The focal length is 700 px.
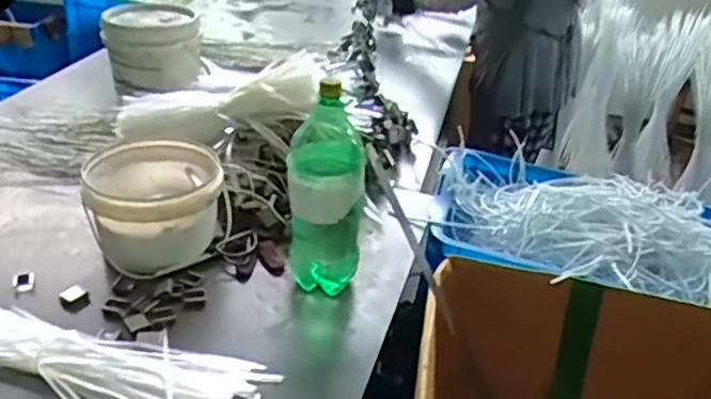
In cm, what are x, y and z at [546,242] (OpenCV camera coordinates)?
(36.7, 8.3, 134.8)

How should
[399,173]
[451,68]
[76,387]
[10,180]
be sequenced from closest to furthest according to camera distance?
[76,387] → [10,180] → [399,173] → [451,68]

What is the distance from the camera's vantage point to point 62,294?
3.420 feet

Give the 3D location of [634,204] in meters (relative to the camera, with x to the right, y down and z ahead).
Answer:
(0.588, 0.010, 1.475)

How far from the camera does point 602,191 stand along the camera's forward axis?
1.505 metres

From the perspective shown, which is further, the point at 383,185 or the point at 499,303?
the point at 499,303

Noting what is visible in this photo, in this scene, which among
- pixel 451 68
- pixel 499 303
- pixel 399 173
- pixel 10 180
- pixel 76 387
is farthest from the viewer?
pixel 451 68

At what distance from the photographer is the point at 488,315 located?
1.163m

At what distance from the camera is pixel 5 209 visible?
1307 mm

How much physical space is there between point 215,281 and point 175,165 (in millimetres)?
243

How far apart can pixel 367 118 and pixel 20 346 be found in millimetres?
812

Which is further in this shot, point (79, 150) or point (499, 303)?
point (79, 150)

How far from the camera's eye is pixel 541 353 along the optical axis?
3.836 ft

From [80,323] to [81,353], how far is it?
4.80 inches

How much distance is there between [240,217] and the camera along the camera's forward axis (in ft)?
4.077

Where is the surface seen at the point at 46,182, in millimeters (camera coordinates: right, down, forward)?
(-623, -33, 1412)

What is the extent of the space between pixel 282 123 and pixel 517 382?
0.655 metres

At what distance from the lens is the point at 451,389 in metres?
1.237

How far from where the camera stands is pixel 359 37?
2.253 m

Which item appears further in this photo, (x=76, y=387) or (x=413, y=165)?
(x=413, y=165)

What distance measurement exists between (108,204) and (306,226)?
1.010ft

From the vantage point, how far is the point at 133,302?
3.392 feet

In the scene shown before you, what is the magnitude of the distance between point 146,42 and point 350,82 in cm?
49.8
